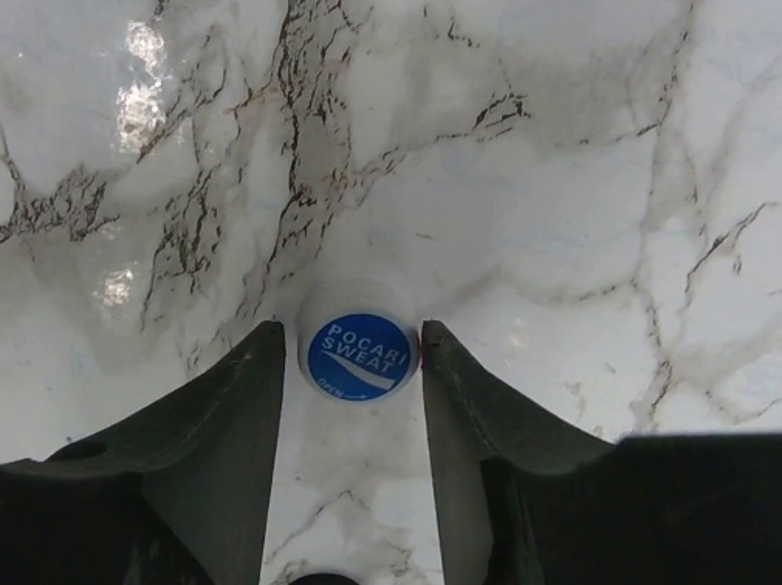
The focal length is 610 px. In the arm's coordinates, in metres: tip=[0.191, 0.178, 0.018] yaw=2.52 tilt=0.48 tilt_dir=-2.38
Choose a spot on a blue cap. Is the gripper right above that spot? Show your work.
Blue cap: at (356, 356)
Spot straight below the gripper: (350, 335)
Gap right in the picture ≈ 0.001 m
Gap up in the picture ≈ -0.001 m
Picture right, in the arm's axes = (cos(yaw), sin(yaw)) = (cos(2.52), sin(2.52)) = (-0.813, 0.582)
Picture up, in the arm's axes = (-sin(yaw), cos(yaw)) = (-0.582, -0.813)
Move = gap right × picture right + gap up × picture up = 0.001 × (-0.813, 0.582) + (-0.001) × (-0.582, -0.813) = (0.000, 0.001) m
Target = tip + move = (0.191, 0.178) + (0.000, 0.001) = (0.191, 0.179) m
Distance to move = √(0.000² + 0.001²) = 0.001 m
Lined up (within 0.02 m)? 0.001 < 0.02, so yes
